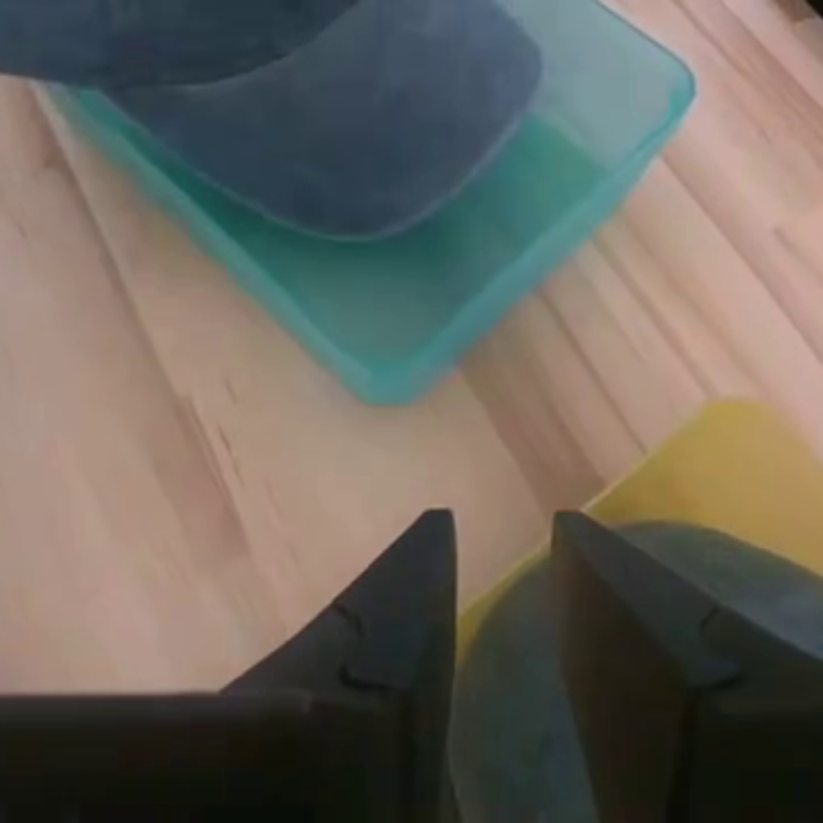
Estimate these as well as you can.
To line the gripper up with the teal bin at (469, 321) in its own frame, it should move 1 millimeter to the right and 21 millimeters down.
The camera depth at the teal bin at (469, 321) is 330 millimeters.
